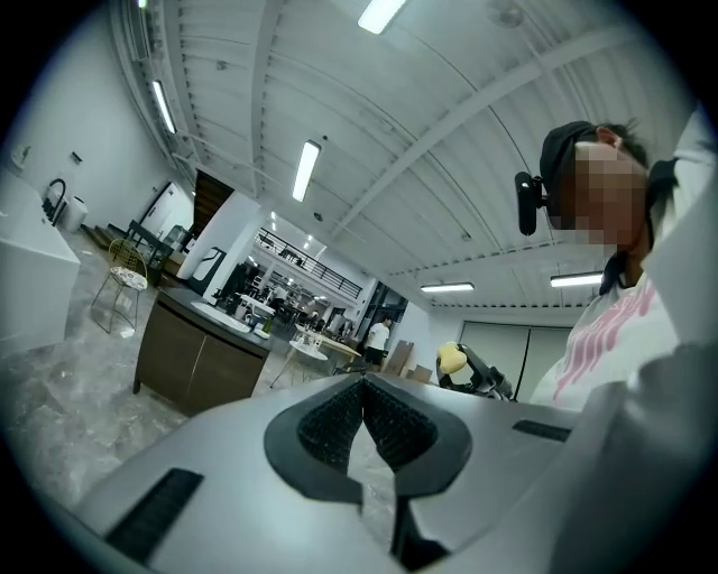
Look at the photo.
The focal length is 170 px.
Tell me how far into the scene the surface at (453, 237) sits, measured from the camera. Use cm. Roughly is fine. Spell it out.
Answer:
two hundred sixteen centimetres
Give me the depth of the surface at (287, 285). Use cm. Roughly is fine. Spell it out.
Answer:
four hundred eighty centimetres
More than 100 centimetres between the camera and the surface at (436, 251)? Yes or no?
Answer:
yes
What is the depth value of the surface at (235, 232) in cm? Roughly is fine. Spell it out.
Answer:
three hundred seven centimetres
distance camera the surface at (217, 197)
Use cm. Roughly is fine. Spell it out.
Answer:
two hundred ninety-six centimetres
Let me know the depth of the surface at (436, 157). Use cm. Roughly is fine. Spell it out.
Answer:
one hundred thirty centimetres
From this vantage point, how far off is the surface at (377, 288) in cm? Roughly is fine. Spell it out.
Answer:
five hundred forty-two centimetres
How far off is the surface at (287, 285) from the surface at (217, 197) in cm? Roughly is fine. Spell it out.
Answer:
three hundred centimetres
